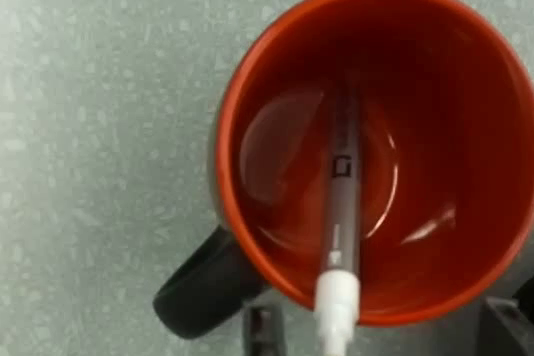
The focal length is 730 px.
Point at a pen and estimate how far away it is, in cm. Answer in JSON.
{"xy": [341, 216], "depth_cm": 19.9}
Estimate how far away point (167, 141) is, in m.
0.266
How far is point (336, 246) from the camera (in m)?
0.190
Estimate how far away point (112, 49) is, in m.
0.261
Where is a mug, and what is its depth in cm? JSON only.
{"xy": [450, 166], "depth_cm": 23.4}
